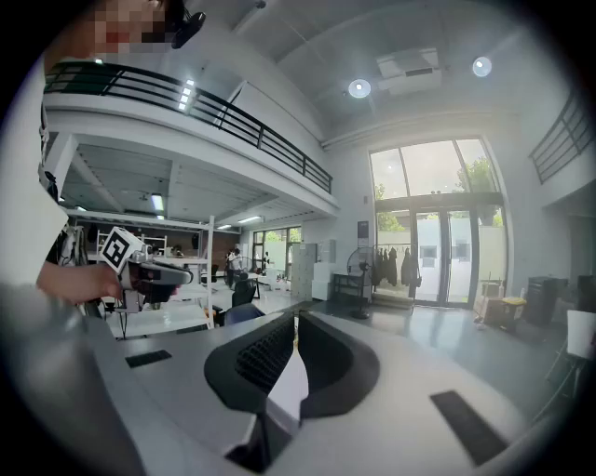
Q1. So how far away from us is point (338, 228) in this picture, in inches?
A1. 159.7 inches.

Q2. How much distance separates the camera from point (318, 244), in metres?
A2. 4.055 metres.

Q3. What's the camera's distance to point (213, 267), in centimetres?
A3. 457.9 centimetres.

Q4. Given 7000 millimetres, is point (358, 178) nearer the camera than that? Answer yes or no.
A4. Yes.

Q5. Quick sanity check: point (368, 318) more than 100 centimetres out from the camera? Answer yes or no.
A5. Yes.

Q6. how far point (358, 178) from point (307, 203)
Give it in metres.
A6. 1.994 metres.

